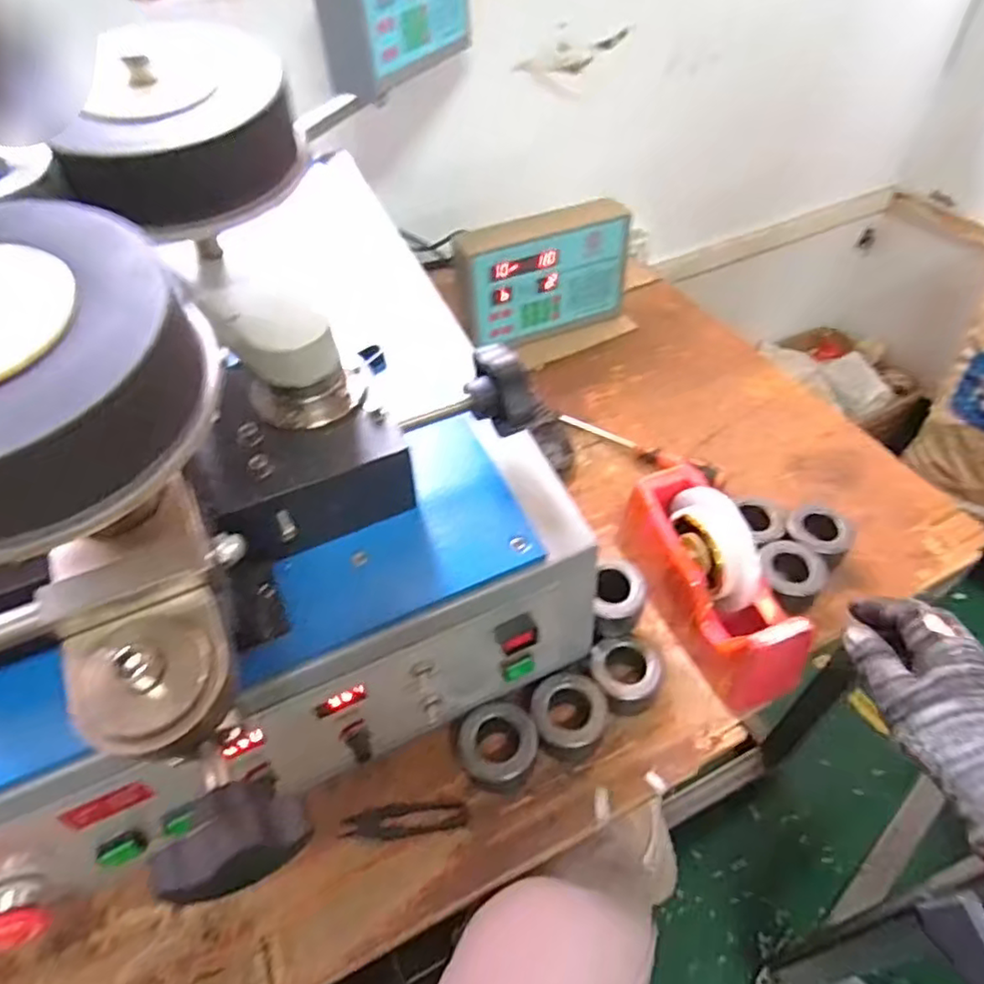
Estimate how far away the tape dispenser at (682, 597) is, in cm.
55.8
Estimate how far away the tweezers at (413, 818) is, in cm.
49.4
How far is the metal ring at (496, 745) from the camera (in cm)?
50.5
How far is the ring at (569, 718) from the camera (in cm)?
52.1
